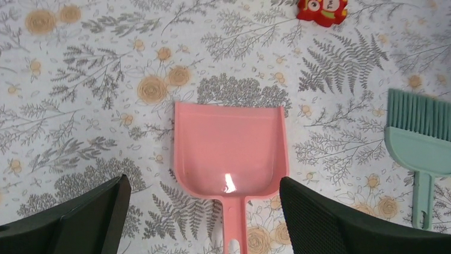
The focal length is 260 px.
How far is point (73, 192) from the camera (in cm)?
31.3
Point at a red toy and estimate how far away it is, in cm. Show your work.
Pixel: (325, 11)
Edges: (298, 13), (346, 13)
Span in the image = 346 - 298 = 48 px
Real span: about 7.0 cm
Depth = focal length * real span / span in the image = 260 * 7.0 / 48 = 37.9 cm
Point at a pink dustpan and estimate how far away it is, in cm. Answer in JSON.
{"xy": [231, 162], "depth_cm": 33.6}
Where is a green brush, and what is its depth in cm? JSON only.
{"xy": [422, 130], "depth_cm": 36.9}
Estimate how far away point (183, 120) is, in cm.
34.0
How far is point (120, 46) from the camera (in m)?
0.35
